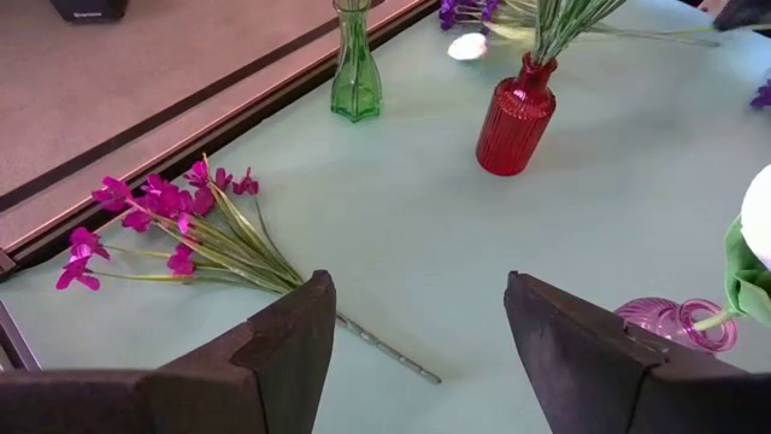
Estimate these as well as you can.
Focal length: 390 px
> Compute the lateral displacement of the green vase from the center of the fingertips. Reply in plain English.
5 cm to the left or so.
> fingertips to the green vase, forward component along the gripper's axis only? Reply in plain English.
36 cm or so.
